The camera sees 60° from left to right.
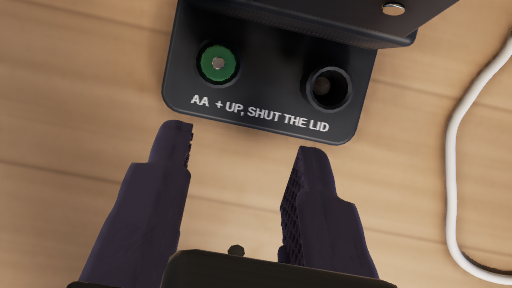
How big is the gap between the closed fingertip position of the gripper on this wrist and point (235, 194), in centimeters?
10.6

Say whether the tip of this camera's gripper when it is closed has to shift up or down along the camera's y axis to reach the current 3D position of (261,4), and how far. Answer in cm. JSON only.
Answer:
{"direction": "up", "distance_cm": 6.4}

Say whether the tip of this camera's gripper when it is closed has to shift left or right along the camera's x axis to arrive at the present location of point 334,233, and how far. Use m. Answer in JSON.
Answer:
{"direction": "right", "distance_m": 0.026}

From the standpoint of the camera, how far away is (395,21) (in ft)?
0.544

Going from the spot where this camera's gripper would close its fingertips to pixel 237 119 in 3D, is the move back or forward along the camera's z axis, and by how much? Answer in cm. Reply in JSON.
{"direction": "forward", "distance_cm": 7.9}

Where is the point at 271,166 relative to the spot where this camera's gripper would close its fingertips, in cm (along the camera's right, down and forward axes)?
(1.5, 0.5, 10.2)

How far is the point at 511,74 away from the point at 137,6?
220 mm

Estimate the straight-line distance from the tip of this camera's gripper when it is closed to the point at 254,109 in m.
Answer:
0.083

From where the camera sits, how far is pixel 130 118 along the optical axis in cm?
24.8

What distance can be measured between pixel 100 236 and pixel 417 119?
0.214 m

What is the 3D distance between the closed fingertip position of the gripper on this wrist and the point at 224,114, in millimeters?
82

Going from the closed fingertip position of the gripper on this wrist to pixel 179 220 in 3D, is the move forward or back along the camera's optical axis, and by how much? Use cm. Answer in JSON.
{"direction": "back", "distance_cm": 5.0}

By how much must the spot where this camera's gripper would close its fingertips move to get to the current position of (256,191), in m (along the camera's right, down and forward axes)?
(0.006, 0.020, 0.104)

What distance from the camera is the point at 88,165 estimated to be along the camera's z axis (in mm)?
251

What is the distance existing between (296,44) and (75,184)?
14.8 centimetres

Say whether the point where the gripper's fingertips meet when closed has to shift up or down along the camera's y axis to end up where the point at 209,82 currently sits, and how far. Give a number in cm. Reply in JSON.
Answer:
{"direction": "up", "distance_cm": 3.8}

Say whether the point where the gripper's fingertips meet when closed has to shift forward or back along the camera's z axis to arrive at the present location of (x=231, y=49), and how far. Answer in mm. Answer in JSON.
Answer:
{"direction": "forward", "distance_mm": 50}

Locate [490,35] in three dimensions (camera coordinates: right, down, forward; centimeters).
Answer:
(13.7, -6.3, 25.6)

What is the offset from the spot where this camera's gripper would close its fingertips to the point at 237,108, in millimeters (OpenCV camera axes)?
(-4, -27, 78)

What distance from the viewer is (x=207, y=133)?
0.253m
